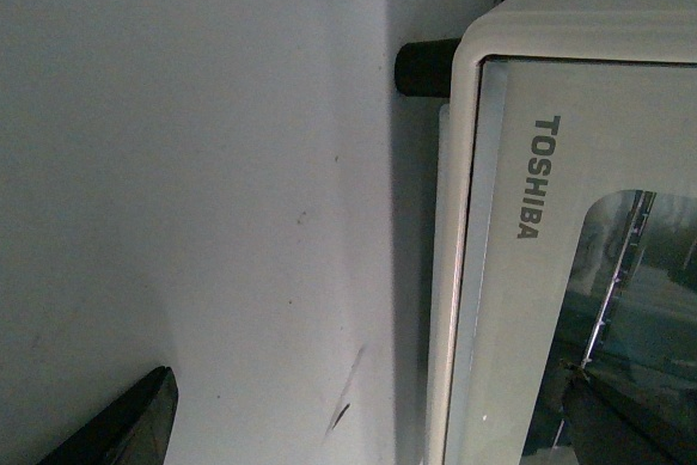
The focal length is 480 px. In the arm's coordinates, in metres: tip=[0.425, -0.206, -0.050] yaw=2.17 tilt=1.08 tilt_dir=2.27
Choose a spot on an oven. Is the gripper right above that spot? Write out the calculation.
Oven: pixel (530, 276)
Spot straight below the gripper: (228, 328)
Offset right in the image: about 0.085 m
Offset up in the image: about -0.005 m, ignoring height (the point only appears above the landing spot because of the viewpoint)
Image right, in the arm's axes = (cos(yaw), sin(yaw)) = (cos(2.17), sin(2.17)) = (-0.564, 0.826)
Image up, in the arm's axes = (-sin(yaw), cos(yaw)) = (-0.826, -0.564)
Move = offset right * image right + offset up * image up = 0.085 * (-0.564, 0.826) + (-0.005) * (-0.826, -0.564) = (-0.044, 0.073) m
New position = tip + move = (0.425, -0.206) + (-0.044, 0.073) = (0.381, -0.133) m
Distance to move = sqrt((-0.044)^2 + 0.073^2) = 0.085 m
Lined up (within 0.02 m)? 0.085 >= 0.02, so no
